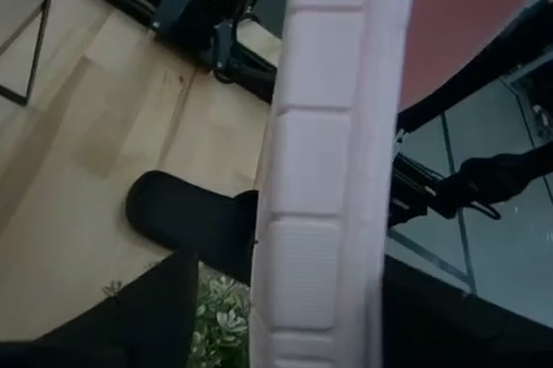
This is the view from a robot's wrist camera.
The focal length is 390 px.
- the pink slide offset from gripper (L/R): right: 2cm
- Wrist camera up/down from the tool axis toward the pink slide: up
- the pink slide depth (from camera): 8cm
